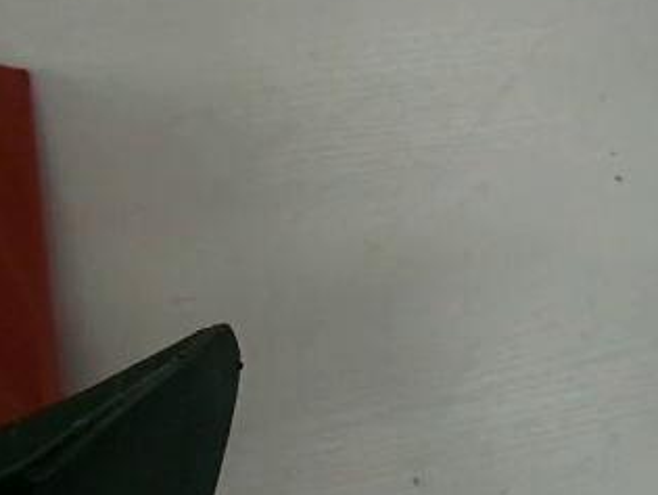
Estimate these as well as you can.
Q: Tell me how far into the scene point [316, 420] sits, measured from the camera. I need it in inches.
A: 15.9 in.
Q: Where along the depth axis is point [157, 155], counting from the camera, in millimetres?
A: 399 mm.
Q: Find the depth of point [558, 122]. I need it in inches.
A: 15.3 in.
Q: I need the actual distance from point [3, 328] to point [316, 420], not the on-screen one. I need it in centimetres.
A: 14.1 cm.
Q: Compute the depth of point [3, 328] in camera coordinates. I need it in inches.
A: 14.6 in.
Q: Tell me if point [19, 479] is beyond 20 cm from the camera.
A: Nope.
